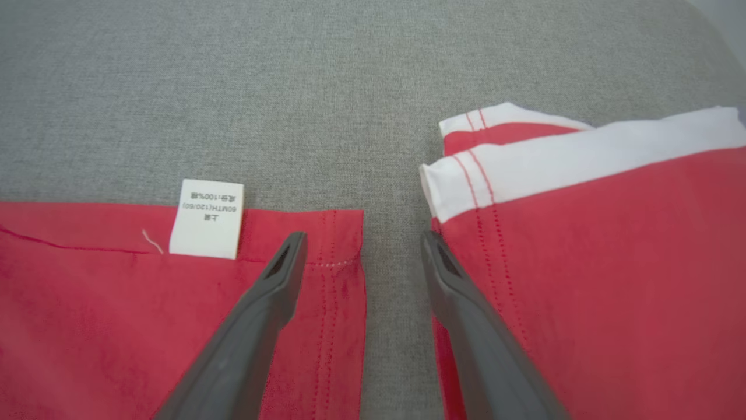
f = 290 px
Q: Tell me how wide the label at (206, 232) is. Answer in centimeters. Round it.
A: My estimate is 3 cm.
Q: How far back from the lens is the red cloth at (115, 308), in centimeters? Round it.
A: Approximately 11 cm.
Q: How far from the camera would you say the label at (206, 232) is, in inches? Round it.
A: Close to 5 in.
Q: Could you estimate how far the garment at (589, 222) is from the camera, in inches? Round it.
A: Estimated at 4 in.
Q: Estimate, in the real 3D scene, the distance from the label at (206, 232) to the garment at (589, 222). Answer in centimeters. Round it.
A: The distance is about 14 cm.
